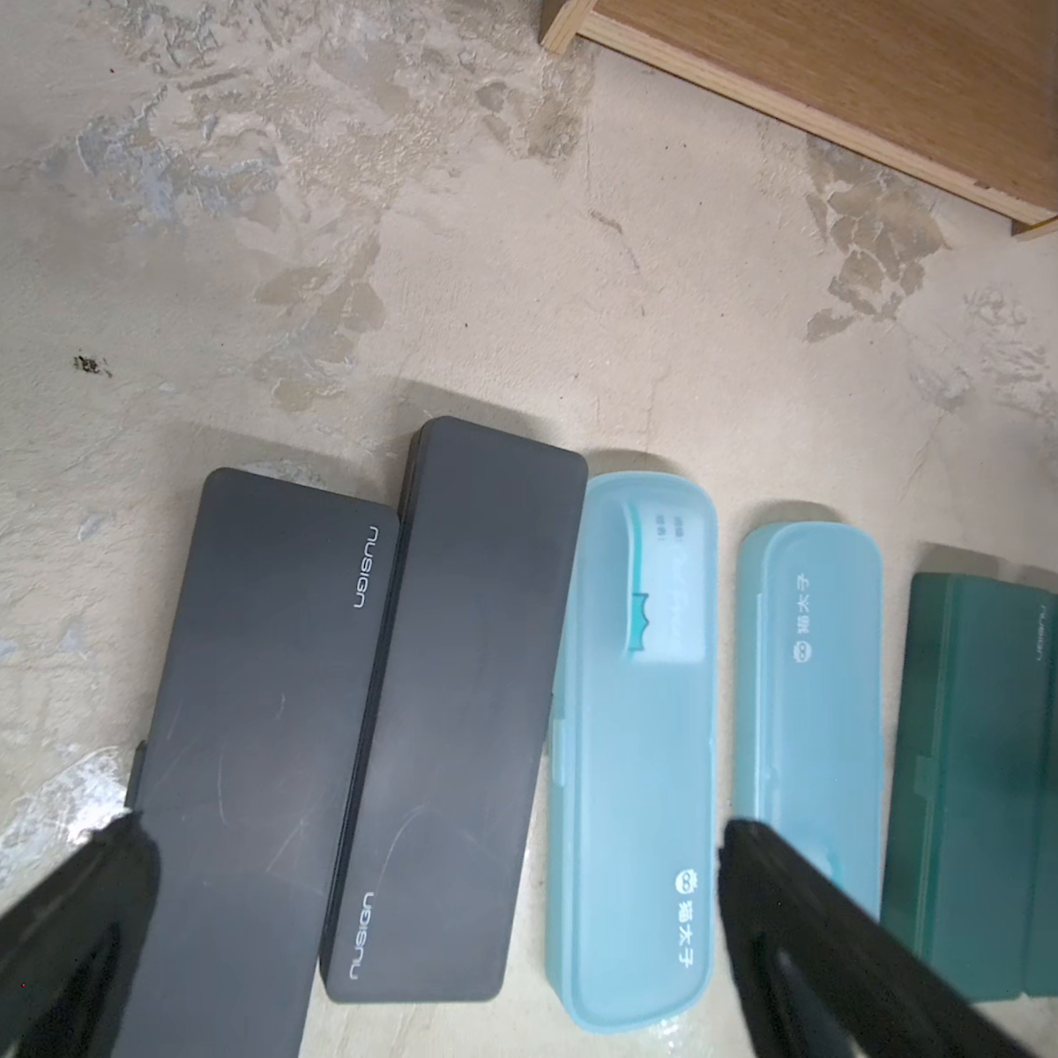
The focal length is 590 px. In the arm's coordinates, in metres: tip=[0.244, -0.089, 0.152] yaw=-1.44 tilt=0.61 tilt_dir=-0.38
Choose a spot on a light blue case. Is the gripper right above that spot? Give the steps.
Light blue case: pixel (808, 637)
Where the gripper would land: (337, 691)
Offset right in the picture ≈ 0.218 m
Offset up in the picture ≈ 0.006 m
Picture right, in the arm's axes = (cos(yaw), sin(yaw)) = (cos(-1.44), sin(-1.44)) = (0.130, -0.991)
Picture up, in the arm's axes = (-sin(yaw), cos(yaw)) = (0.991, 0.130)
Move = offset right × picture right + offset up × picture up = 0.218 × (0.130, -0.991) + 0.006 × (0.991, 0.130) = (0.034, -0.215) m
New position = tip + move = (0.244, -0.089) + (0.034, -0.215) = (0.278, -0.304) m
Distance to move = √(0.034² + (-0.215)²) = 0.218 m
Lined up (within 0.02 m)? 0.218 ≥ 0.02, so no
